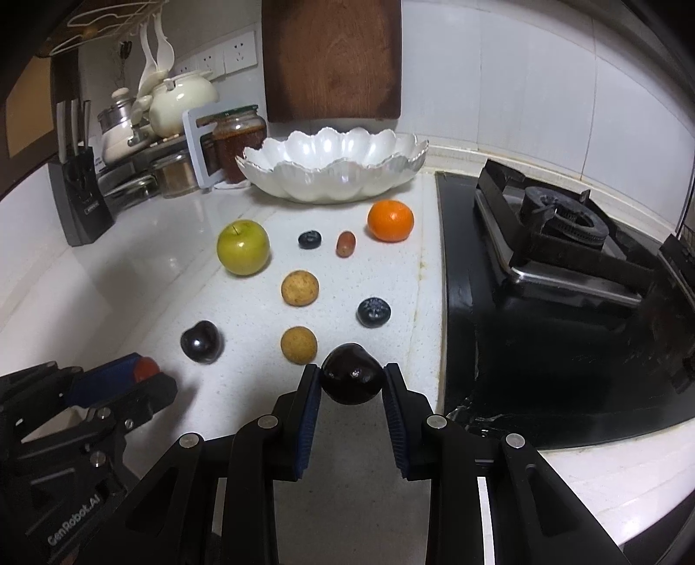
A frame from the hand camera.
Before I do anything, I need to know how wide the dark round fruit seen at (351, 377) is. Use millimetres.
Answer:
28 millimetres, roughly.
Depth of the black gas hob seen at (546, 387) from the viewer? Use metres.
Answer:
Around 0.129 metres.
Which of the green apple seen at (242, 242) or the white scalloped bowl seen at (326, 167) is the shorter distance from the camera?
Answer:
Pretty sure it's the green apple.
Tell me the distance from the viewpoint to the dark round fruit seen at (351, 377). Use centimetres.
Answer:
It's about 11.0 centimetres away.
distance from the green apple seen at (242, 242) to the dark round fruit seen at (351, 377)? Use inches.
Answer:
Close to 6.0 inches.
